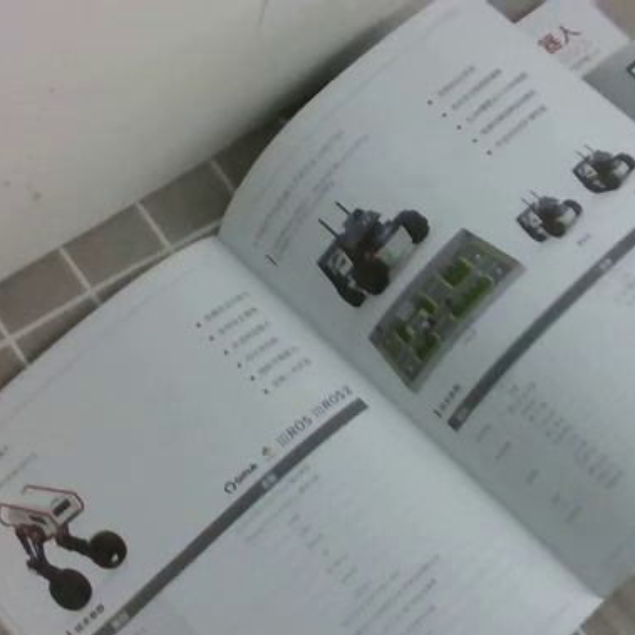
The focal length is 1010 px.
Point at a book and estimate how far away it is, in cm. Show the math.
Pixel: (300, 503)
Edges: (216, 238), (576, 629)
Size in the image = sqrt((576 - 216)^2 + (629 - 238)^2) = 531 px
Real size ≈ 29.6 cm
Distance = focal length * real size / size in the image = 1010 * 29.6 / 531 = 56.3 cm
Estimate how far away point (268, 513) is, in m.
0.513
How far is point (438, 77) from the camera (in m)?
0.571
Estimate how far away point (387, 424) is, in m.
0.537
